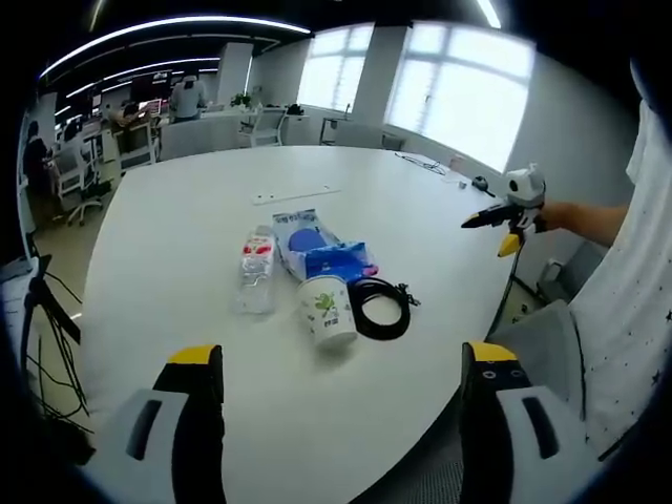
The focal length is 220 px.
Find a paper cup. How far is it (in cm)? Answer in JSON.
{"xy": [326, 310], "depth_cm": 25.6}
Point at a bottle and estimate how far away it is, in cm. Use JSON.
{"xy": [255, 293], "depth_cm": 28.1}
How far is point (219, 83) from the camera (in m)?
3.672
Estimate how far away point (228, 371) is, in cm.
21.0
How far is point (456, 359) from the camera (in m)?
0.284
